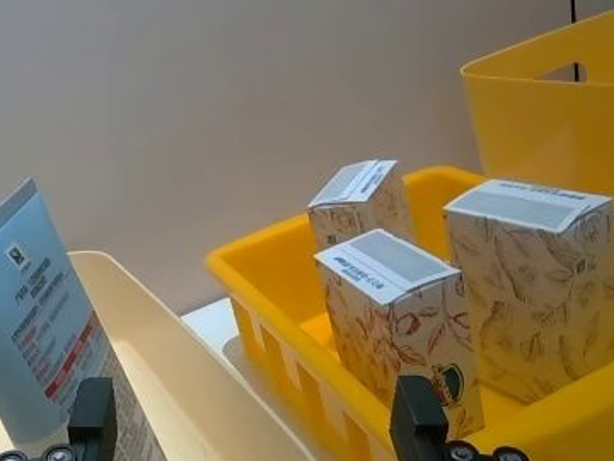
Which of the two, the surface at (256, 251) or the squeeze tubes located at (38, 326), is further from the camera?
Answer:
The surface at (256, 251).
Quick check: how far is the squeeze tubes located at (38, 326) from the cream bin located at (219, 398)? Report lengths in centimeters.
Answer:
11.3cm.
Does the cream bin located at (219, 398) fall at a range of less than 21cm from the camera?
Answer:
No.
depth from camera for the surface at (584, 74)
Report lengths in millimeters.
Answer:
586mm.
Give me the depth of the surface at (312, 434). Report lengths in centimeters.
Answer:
33.7cm.
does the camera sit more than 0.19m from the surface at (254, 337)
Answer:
Yes.
